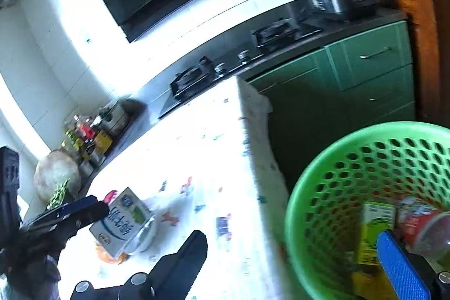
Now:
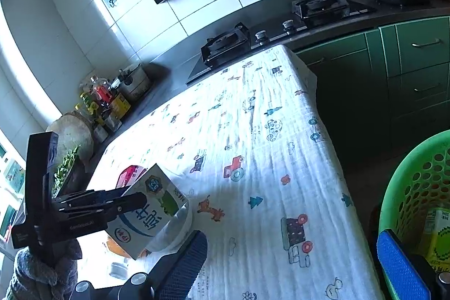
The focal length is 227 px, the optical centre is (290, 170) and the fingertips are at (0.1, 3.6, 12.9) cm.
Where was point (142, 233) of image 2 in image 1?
[119, 237]
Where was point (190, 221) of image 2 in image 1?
[156, 228]
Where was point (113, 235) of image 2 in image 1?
[97, 238]
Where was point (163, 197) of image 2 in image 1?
[134, 211]
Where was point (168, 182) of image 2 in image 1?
[137, 199]
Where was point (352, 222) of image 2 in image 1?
[264, 215]
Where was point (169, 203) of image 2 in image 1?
[139, 215]
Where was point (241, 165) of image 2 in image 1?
[192, 183]
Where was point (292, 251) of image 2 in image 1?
[219, 240]
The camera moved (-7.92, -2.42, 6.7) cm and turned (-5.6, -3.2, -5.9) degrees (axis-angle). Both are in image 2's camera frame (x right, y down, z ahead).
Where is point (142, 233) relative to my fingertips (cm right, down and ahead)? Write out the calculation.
In image 1: (119, 237)
Lens distortion: too large to triangulate
Depth by eye ~ 21.3 cm
Right of the camera ~ -17.0 cm
Down from the camera ~ 7.2 cm
Offset = (right, down, depth) - fingertips = (-17.0, 7.2, 21.3) - (0.1, 3.6, 12.9) = (-17.1, 3.6, 8.4) cm
Between the fingers? no
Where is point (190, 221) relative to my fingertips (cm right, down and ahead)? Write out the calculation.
In image 1: (156, 228)
Lens distortion: too large to triangulate
Depth by eye ~ 26.6 cm
Right of the camera ~ -12.8 cm
Down from the camera ~ 6.5 cm
Offset = (right, down, depth) - fingertips = (-12.8, 6.5, 26.6) - (0.1, 3.6, 12.9) = (-12.9, 2.9, 13.7) cm
Between the fingers? no
